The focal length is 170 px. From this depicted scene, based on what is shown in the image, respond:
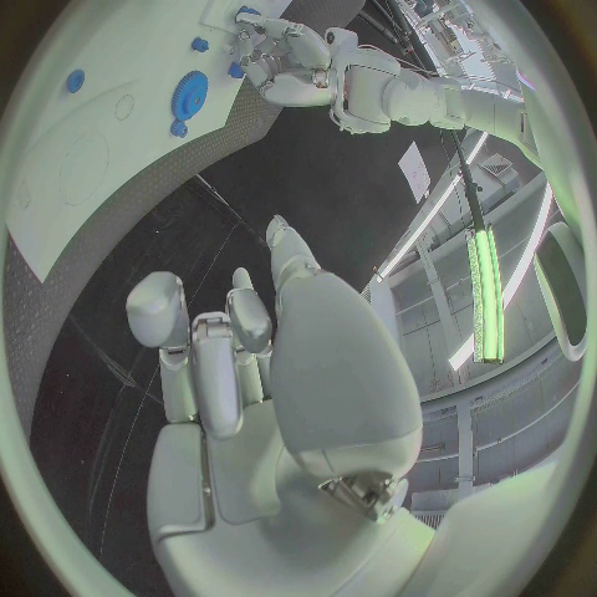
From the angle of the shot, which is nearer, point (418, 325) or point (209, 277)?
point (209, 277)

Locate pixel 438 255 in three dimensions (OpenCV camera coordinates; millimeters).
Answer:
(2608, -608, 2308)

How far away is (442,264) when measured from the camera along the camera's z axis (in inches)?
86.95

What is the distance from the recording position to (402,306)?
2795 mm

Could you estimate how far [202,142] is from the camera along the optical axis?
0.859 ft

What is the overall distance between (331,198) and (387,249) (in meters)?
0.549

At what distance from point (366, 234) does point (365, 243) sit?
0.174 feet

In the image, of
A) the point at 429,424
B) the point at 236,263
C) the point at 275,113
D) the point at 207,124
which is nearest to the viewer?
the point at 207,124

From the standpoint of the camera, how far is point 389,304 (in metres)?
2.748

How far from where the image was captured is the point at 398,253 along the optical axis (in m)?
2.361

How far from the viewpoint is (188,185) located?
2.419 ft

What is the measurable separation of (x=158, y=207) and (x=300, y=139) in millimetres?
813

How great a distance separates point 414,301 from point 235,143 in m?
3.268

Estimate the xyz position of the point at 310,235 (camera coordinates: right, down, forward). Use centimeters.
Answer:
(11.6, -33.3, 108.9)

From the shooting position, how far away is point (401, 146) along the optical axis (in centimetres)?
81.7

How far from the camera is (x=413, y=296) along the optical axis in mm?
2642

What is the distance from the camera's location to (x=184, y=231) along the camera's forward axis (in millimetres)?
708

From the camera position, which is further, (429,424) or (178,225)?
(429,424)

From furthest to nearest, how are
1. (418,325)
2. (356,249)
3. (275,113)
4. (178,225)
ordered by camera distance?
1. (418,325)
2. (356,249)
3. (178,225)
4. (275,113)

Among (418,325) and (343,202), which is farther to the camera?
(418,325)

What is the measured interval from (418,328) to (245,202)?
9.924 feet

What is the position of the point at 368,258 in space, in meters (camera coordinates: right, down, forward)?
(0.575, -0.242, 1.185)

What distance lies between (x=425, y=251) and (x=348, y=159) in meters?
2.313
